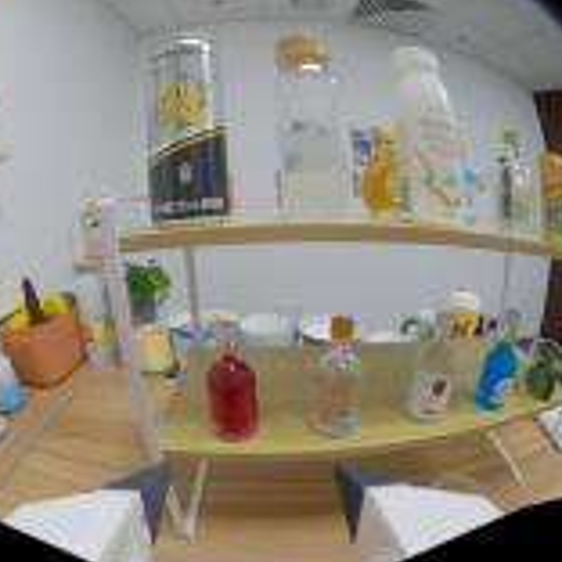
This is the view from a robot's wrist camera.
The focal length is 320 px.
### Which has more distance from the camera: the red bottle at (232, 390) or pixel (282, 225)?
The red bottle at (232, 390).

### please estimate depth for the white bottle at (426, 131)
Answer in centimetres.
18.5 centimetres.

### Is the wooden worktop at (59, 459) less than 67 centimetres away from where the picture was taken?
Yes.

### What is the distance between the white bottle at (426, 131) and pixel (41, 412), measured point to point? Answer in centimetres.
72.3 centimetres.

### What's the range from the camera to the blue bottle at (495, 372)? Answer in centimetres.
24.0 centimetres.

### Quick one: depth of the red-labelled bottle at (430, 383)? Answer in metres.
0.233 metres.

